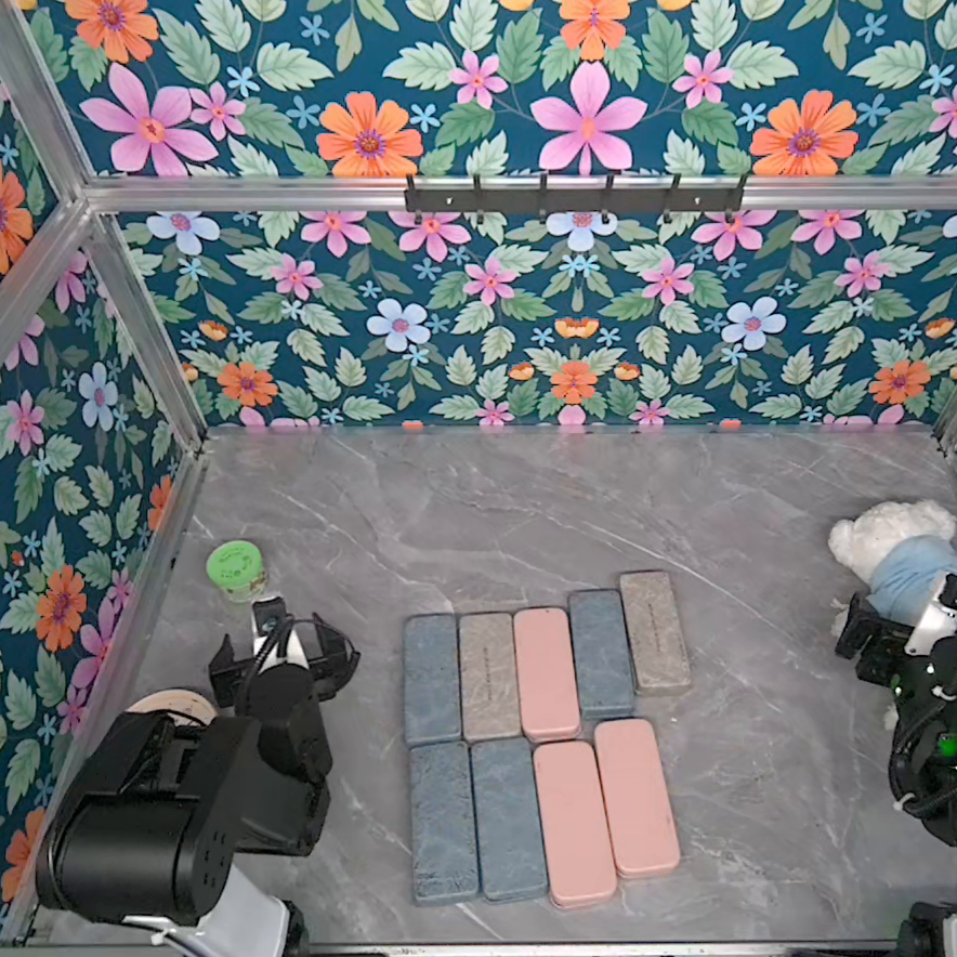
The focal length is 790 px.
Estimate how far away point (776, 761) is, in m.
0.90
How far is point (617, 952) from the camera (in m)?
0.78
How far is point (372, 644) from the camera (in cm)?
99.5
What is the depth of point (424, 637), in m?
0.97
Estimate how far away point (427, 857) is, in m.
0.81
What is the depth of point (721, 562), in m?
1.07
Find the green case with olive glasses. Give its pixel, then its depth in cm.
(600, 651), 94.8 cm
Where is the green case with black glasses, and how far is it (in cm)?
(656, 645), 95.9 cm
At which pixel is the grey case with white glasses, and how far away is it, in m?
(445, 864), 0.802 m
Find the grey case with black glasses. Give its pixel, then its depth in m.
(487, 640), 0.960 m
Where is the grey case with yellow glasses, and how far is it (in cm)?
(505, 775), 85.8 cm
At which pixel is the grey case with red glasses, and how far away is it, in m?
(431, 679), 0.929 m
